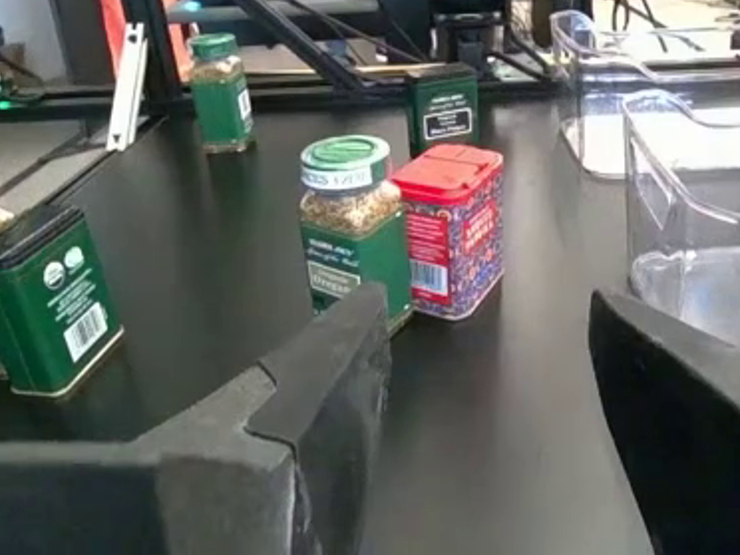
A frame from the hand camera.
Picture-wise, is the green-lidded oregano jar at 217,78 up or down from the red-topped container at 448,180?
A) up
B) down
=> A
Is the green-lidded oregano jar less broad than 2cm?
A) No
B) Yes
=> A
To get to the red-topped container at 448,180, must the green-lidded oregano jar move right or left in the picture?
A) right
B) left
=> A
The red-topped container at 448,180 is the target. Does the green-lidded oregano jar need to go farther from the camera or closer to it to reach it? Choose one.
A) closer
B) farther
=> A
